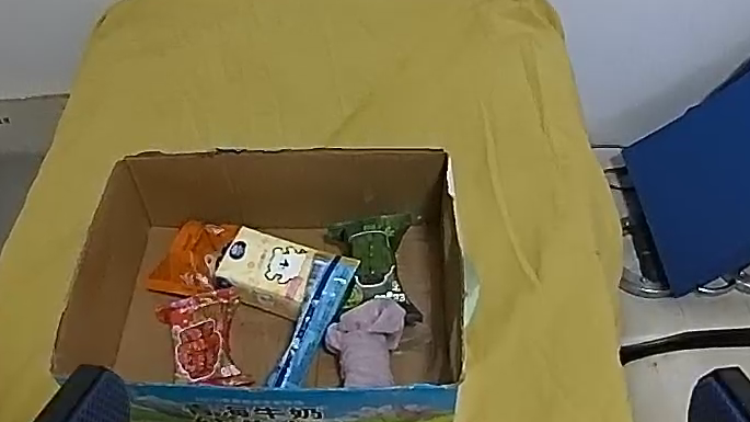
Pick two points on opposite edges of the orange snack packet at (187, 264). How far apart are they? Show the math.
True span ~ 7.9 cm
Endpoints: (174, 295), (206, 223)
Span in the image = sqrt((206 - 174)**2 + (295 - 223)**2) = 79 px
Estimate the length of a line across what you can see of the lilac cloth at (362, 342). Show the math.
True span ~ 6.3 cm
Endpoints: (326, 342), (399, 342)
Span in the image = 399 - 326 = 73 px
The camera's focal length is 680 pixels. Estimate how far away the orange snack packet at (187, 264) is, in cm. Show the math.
Distance from the camera = focal length * true span / span in the image = 680 * 7.9 / 79 = 68.0 cm
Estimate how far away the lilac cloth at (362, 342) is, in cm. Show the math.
Distance from the camera = focal length * true span / span in the image = 680 * 6.3 / 73 = 58.7 cm
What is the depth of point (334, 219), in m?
0.706
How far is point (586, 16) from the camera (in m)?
1.042
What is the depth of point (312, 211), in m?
0.697
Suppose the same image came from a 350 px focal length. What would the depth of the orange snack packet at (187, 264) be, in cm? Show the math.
Distance from the camera = focal length * true span / span in the image = 350 * 7.9 / 79 = 35.0 cm
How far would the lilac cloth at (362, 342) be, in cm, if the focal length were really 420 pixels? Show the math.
Distance from the camera = focal length * true span / span in the image = 420 * 6.3 / 73 = 36.2 cm
